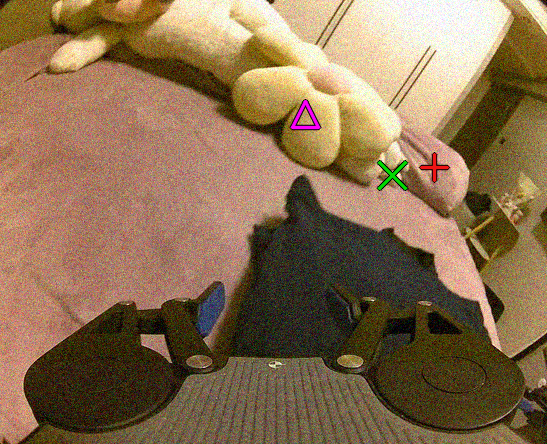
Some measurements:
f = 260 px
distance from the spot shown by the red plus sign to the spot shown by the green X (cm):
24
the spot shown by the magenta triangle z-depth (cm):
57
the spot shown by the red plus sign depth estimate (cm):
84
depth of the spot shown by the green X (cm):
78
